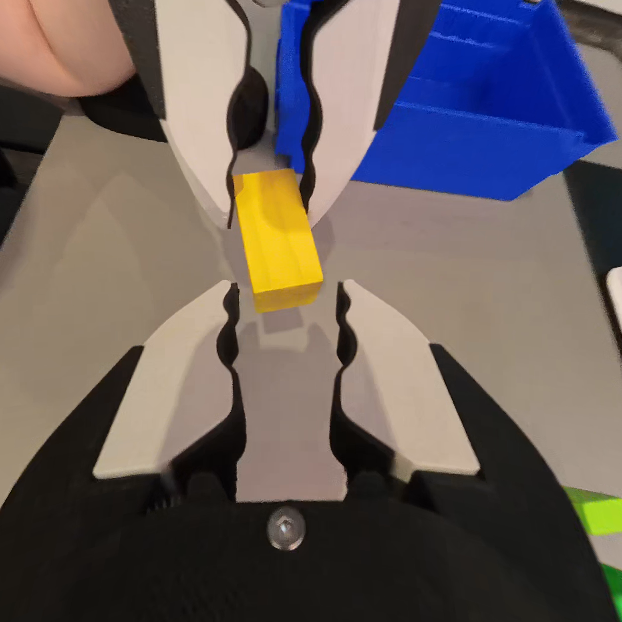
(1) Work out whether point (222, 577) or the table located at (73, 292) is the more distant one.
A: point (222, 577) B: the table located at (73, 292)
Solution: B: the table located at (73, 292)
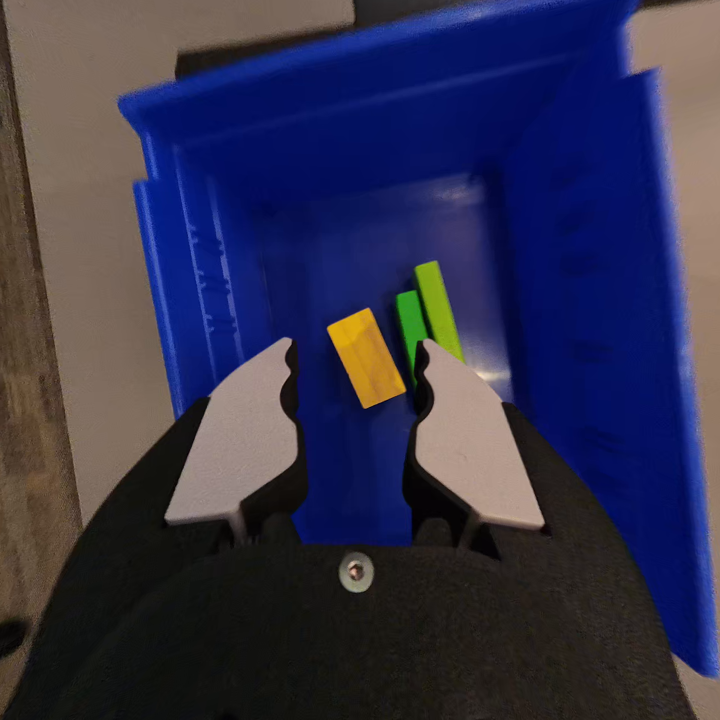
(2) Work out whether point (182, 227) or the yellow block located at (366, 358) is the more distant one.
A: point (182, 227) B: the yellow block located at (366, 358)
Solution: B: the yellow block located at (366, 358)
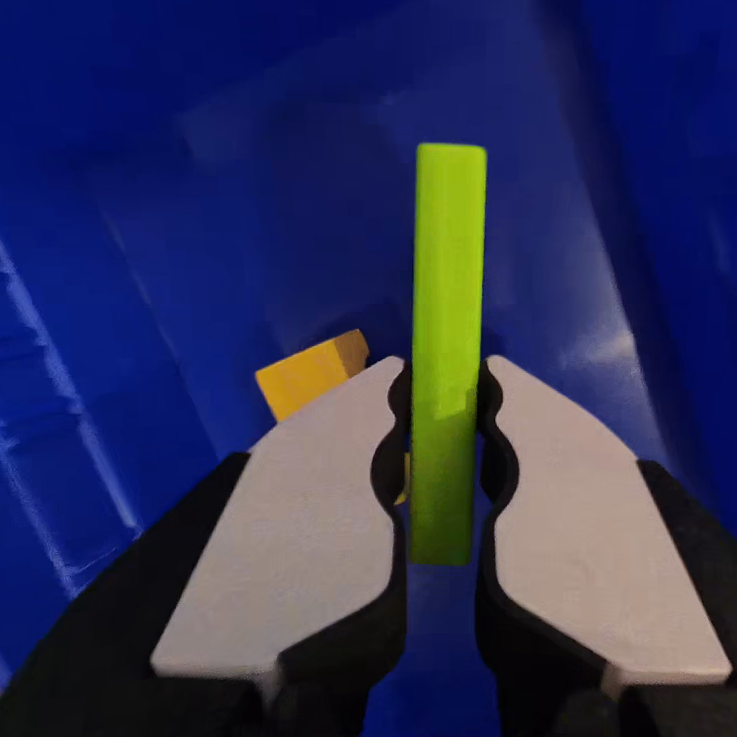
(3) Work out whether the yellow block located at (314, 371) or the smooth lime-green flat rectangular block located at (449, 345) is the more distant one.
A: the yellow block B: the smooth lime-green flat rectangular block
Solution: A: the yellow block
